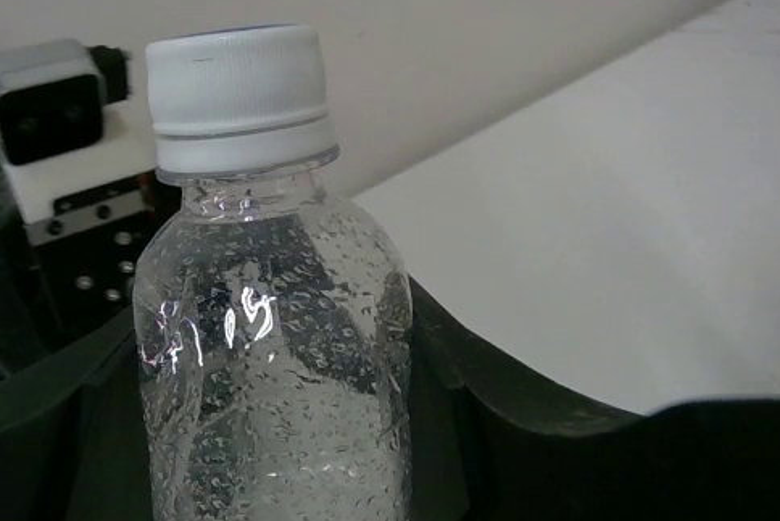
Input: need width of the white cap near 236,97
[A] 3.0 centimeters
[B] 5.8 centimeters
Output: A
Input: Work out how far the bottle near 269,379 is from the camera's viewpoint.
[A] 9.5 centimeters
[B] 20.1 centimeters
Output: A
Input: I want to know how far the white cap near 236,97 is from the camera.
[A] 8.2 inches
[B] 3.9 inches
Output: B
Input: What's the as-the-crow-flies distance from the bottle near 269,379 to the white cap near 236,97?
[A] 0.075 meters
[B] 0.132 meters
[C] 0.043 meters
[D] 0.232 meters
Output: C
